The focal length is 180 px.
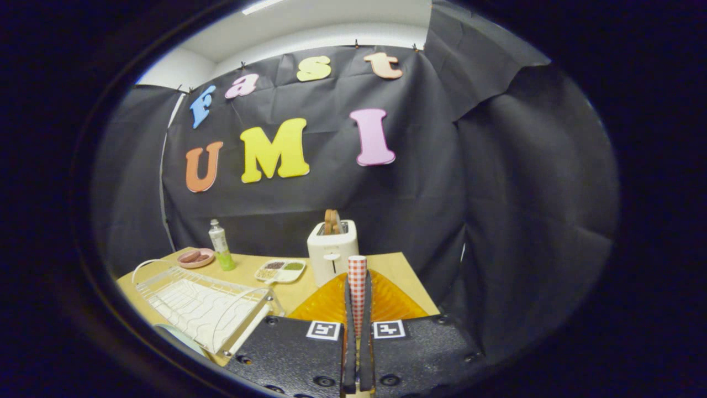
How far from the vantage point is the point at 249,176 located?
736 millimetres

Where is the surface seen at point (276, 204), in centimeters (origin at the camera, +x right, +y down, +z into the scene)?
(-37.6, 0.6, 75.6)

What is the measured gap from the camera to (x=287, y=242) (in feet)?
2.52

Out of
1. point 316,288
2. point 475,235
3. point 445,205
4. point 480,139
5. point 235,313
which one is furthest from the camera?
point 445,205

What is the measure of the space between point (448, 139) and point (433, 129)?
8.8cm

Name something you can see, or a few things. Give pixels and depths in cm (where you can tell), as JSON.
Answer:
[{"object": "orange basket", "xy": [337, 304]}, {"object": "checked spoon handle", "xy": [357, 282], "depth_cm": 11.8}]

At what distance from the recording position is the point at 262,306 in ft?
0.83

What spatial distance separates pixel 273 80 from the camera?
2.223 feet

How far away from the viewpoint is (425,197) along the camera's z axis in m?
0.78

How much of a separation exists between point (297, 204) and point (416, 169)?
0.56 meters

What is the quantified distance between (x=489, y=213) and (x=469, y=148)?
326mm

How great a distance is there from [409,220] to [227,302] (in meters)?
0.79

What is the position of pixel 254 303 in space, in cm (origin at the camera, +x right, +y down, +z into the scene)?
(-26.6, 29.2, 32.1)

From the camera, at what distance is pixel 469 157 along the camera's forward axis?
2.106 feet

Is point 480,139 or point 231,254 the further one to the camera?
point 231,254

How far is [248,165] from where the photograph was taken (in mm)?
730

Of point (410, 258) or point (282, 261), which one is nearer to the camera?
point (282, 261)

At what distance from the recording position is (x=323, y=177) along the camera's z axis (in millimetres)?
758
